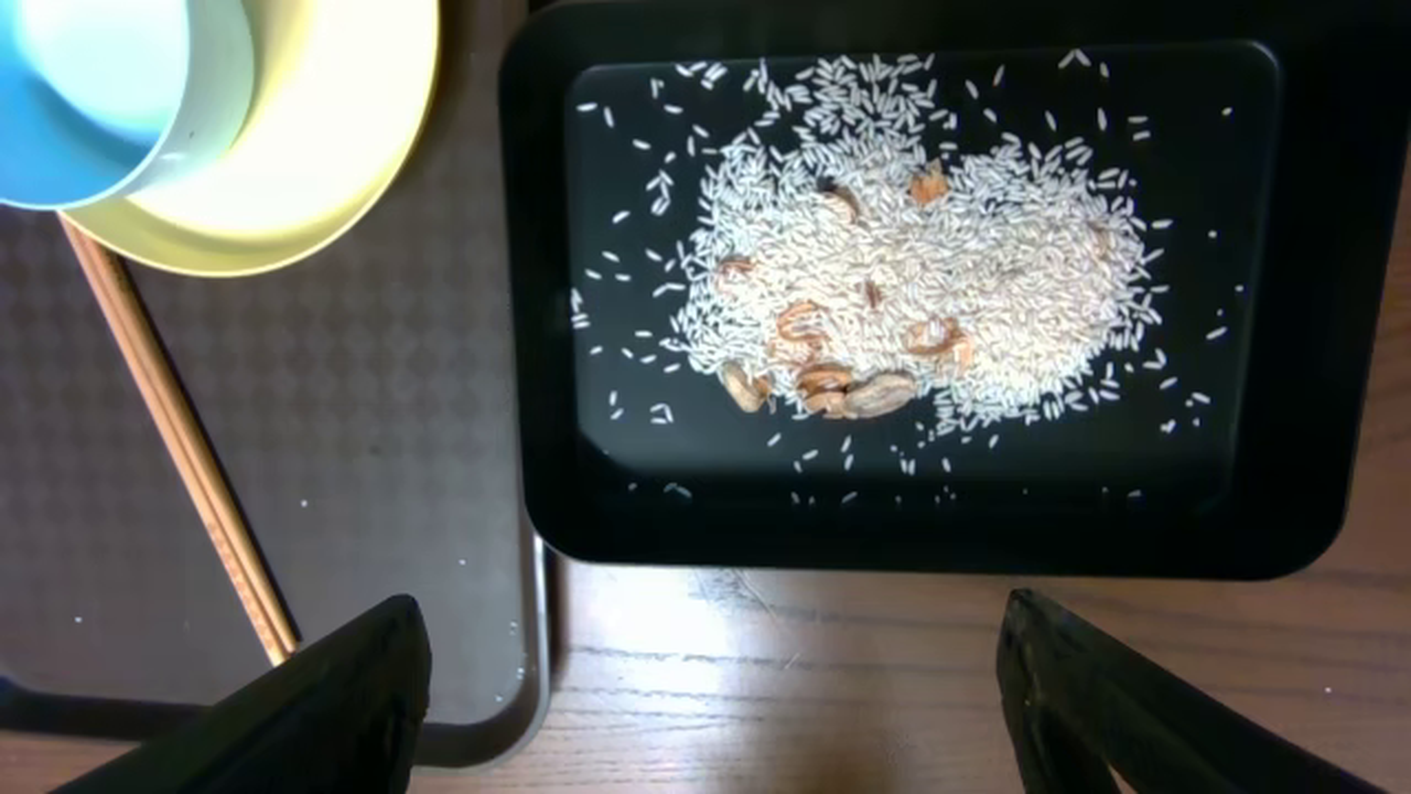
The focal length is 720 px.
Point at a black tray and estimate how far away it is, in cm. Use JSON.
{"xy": [532, 331], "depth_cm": 25.8}
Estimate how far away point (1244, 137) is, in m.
0.24
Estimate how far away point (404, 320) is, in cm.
28.6
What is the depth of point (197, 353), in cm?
29.8
